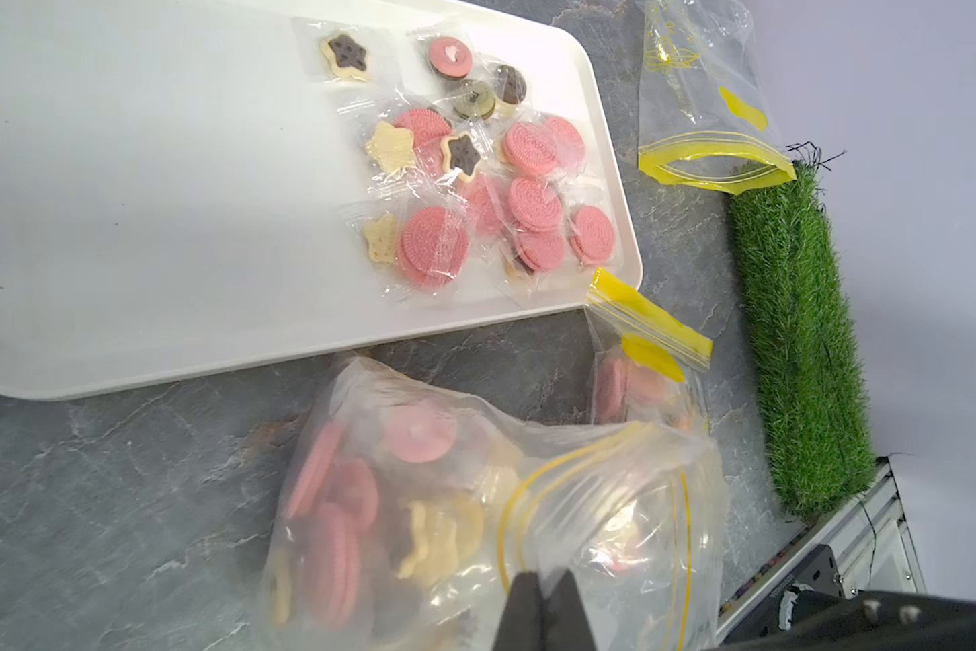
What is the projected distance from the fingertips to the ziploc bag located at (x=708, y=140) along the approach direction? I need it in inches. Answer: approx. 15.7 in
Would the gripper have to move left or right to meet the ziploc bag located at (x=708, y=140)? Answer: right
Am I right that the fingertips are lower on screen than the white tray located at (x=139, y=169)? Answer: yes
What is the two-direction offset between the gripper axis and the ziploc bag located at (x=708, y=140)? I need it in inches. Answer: right: 6.6 in, then up: 2.1 in
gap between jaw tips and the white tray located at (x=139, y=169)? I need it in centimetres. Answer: approx. 27.0 cm
